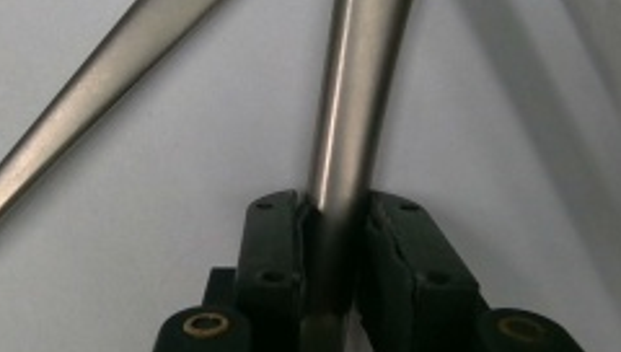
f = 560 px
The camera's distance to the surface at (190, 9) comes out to 10.1 cm.
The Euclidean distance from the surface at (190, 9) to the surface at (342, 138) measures 3.8 cm.
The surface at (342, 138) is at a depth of 8.8 cm.
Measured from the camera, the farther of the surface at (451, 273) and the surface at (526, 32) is the surface at (526, 32).
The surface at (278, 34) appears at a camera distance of 10.4 cm.
